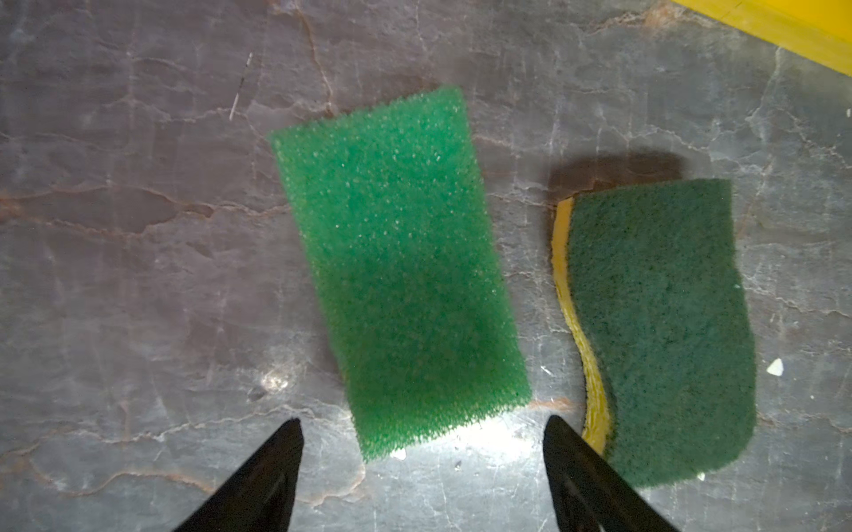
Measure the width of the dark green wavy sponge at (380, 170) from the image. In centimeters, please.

Around 6.5 cm, I'd say.

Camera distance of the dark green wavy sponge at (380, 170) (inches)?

I'd estimate 4.1 in.

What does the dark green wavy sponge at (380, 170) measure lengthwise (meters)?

Probably 0.112 m.

